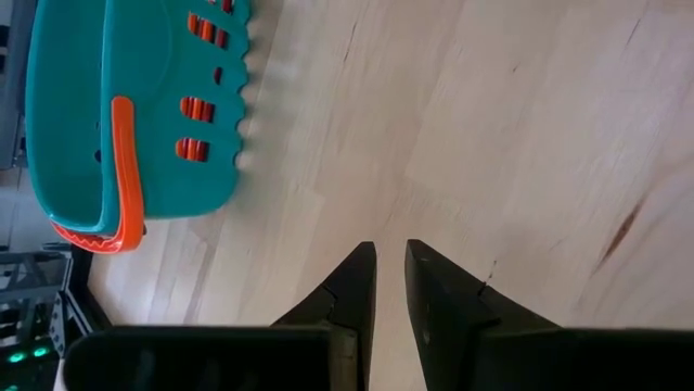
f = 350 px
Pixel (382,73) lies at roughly 20.2cm from the camera.
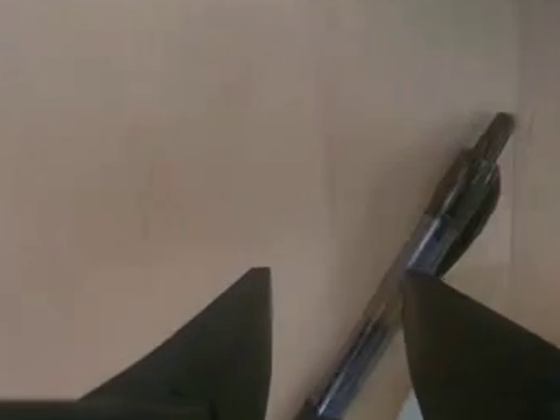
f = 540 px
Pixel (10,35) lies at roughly 11.7cm from the camera.
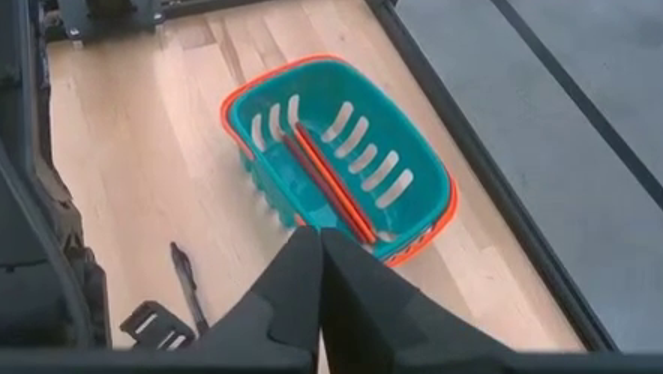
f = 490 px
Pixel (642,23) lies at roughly 232.2cm from the camera.
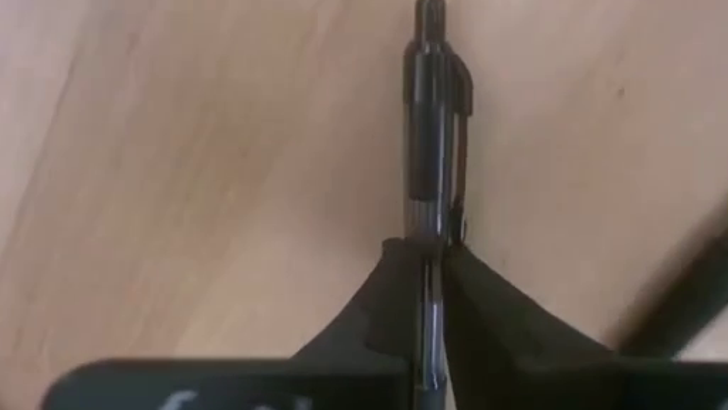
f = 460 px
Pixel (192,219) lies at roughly 10.6cm from the camera.
